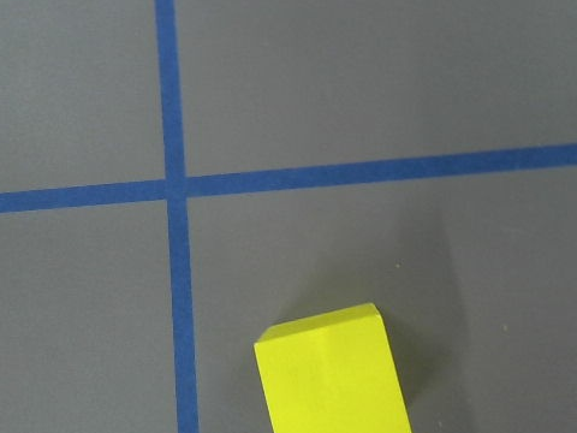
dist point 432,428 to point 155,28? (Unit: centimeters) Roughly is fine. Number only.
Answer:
23
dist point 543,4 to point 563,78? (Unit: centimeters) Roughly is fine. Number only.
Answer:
4
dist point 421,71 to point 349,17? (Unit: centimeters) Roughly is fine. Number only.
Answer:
4
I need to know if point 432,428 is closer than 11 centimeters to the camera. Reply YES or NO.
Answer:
NO
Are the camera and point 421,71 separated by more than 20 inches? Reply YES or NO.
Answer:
NO
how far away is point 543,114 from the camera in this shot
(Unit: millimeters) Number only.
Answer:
257
